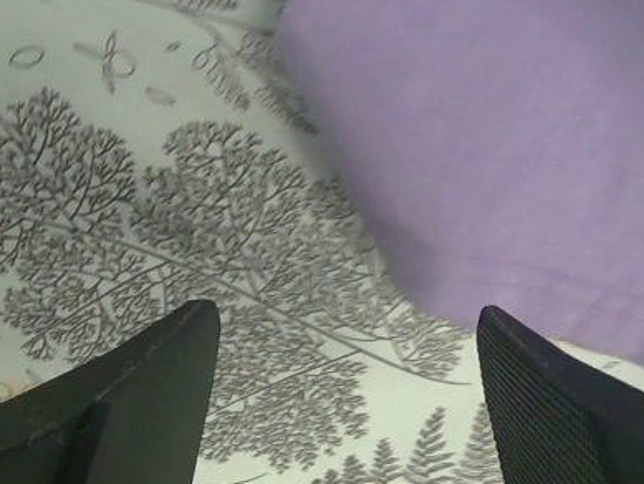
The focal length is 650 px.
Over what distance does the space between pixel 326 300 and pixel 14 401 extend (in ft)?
0.338

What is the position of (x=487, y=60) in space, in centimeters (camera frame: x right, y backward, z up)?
(4.1, -15.8, 4.5)

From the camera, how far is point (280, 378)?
19.3cm

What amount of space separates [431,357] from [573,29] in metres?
0.100

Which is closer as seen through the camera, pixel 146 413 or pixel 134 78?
pixel 146 413

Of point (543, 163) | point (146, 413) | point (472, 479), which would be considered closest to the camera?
point (146, 413)

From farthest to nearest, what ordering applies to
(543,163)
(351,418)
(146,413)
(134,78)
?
(351,418) → (543,163) → (134,78) → (146,413)

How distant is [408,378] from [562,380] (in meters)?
0.108

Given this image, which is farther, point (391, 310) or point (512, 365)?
point (391, 310)

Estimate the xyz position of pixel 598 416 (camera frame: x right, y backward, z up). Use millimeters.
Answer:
(35, -80, -22)

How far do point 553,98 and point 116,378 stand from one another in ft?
0.414

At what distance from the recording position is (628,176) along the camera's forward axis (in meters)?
0.177

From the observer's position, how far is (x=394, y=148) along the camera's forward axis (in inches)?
6.49

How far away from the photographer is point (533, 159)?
0.171m

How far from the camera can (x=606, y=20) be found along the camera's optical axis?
0.514ft

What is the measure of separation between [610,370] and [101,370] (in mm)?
170

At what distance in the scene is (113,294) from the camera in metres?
0.174

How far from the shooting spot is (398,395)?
0.202 meters

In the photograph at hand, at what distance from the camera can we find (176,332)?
122 mm

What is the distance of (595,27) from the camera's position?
0.516 feet

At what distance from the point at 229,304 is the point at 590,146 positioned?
107mm

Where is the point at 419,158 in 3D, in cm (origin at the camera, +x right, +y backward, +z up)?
(2.5, -16.7, 2.2)

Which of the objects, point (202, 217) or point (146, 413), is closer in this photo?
point (146, 413)
